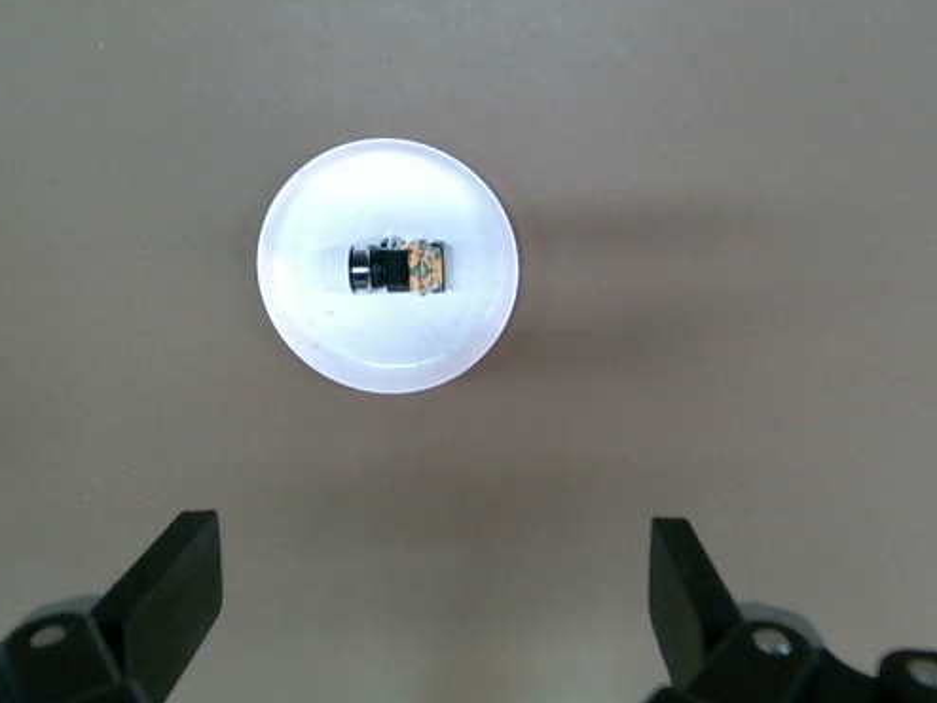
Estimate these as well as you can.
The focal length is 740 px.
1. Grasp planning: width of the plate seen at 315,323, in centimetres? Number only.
18.7
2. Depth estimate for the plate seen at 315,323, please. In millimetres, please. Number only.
542
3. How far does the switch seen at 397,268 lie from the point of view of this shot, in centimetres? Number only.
50.6
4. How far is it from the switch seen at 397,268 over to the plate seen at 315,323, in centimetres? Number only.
8.4
